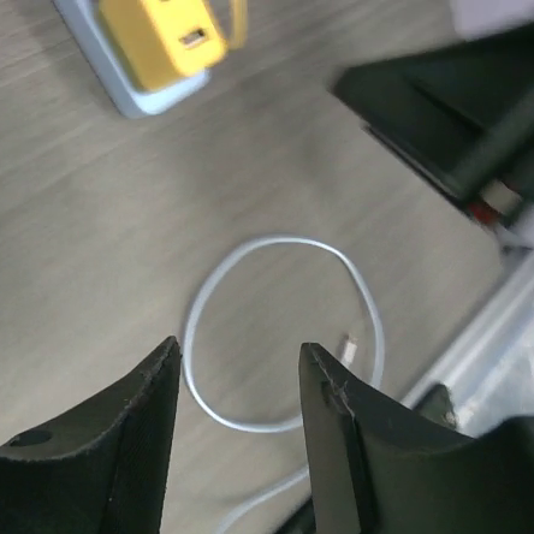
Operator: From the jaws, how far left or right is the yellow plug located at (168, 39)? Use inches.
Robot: left: 1.1
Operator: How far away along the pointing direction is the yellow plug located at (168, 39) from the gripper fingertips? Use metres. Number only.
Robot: 0.102
